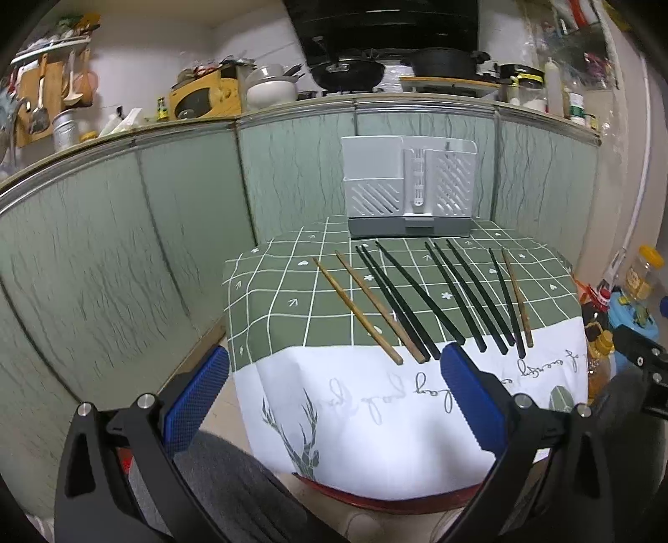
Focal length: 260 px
Question: Depth of the surface at column 407, row 237 from the viewer in cm? Format: JSON
Answer: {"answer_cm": 45.5}

Question: Find which of the surface at column 297, row 279 and the surface at column 456, row 386 lies farther from the camera. Format: JSON
Answer: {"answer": "surface at column 297, row 279"}

Question: What's the depth of the surface at column 378, row 169 in this frame in cm? Format: JSON
Answer: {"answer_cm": 41.4}

